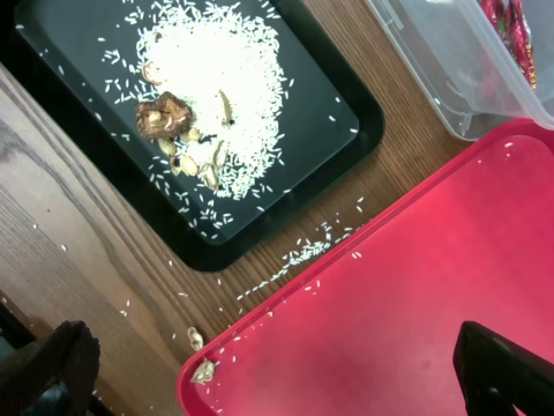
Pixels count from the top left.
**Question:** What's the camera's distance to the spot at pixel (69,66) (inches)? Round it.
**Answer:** ~12 inches

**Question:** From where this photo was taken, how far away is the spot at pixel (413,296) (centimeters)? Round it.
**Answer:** ~34 centimeters

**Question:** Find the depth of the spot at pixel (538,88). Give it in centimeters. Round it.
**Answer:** ~29 centimeters

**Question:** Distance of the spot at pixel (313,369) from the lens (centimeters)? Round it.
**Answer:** ~35 centimeters

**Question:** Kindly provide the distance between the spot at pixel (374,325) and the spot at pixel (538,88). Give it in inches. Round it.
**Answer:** ~9 inches

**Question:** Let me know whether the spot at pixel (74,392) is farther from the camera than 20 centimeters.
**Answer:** Nope

